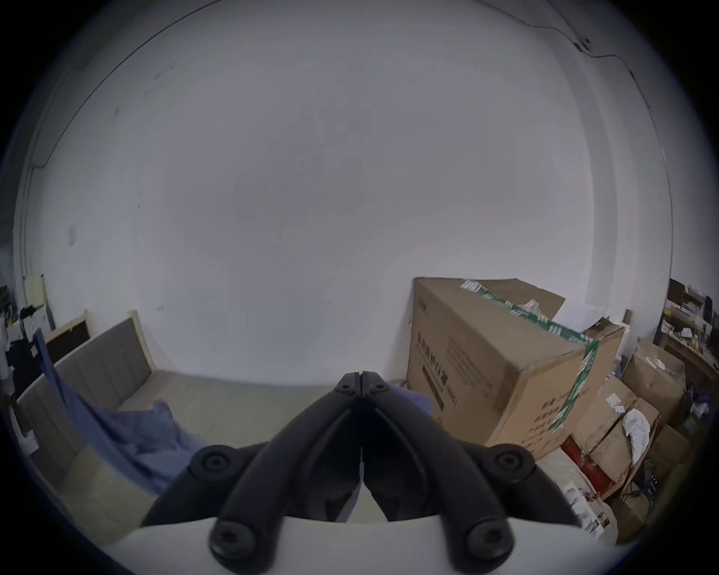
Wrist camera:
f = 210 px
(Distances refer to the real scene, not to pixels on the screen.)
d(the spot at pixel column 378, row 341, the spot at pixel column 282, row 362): 44.6 centimetres
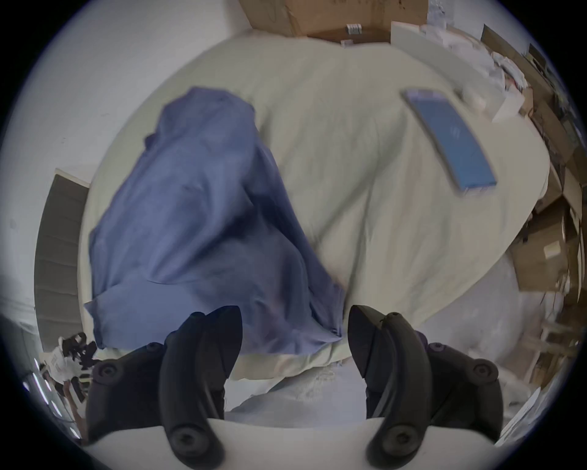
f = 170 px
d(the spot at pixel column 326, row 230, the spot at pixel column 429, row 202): 10.4 centimetres
